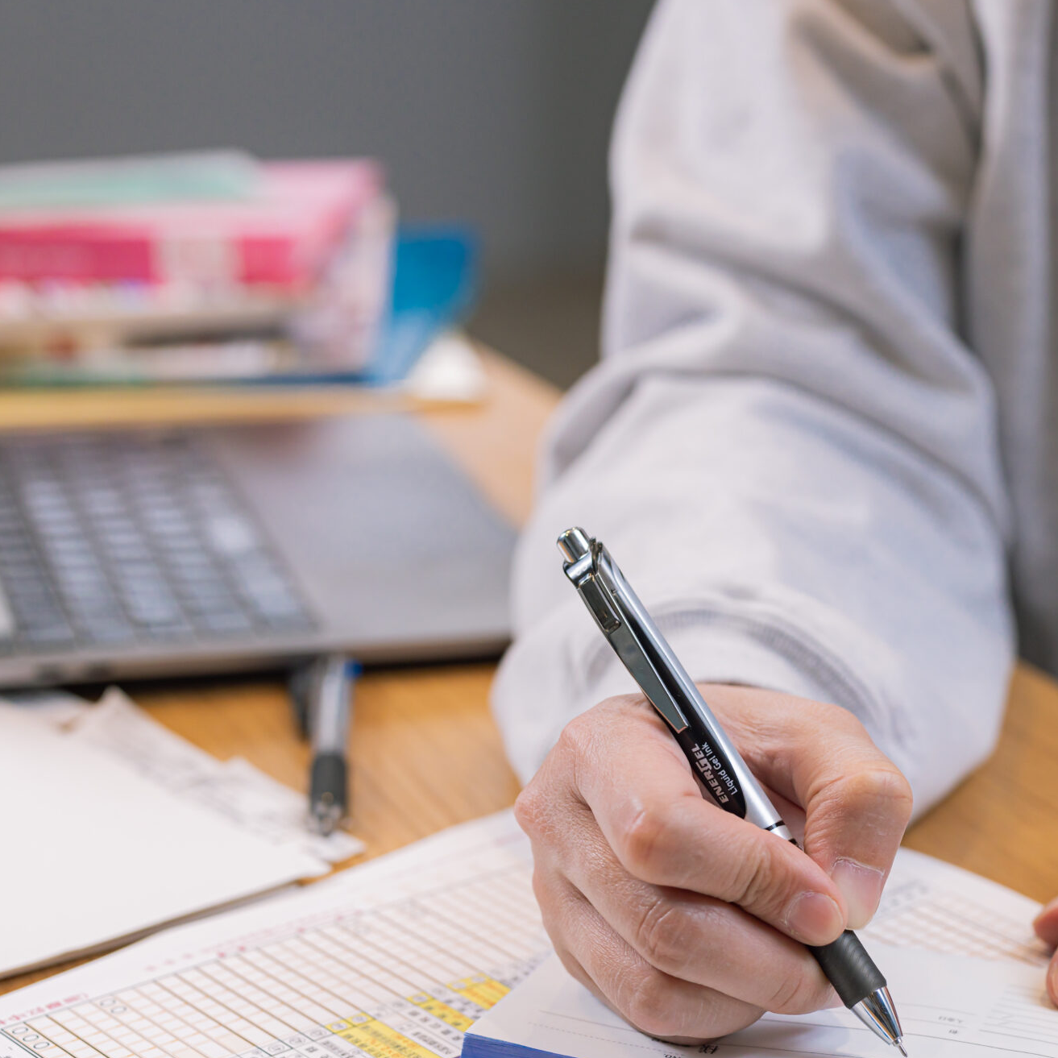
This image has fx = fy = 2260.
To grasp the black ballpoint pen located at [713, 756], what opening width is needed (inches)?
My estimate is 0.4 inches.
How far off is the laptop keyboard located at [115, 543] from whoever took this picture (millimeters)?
It's roughly 783 millimeters from the lens.
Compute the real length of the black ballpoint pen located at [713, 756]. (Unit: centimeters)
I'd guess 14.3 centimeters.
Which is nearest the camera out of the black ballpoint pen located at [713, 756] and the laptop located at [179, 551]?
The black ballpoint pen, it seems.
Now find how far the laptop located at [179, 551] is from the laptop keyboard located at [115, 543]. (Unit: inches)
About 0.9 inches, straight-line.
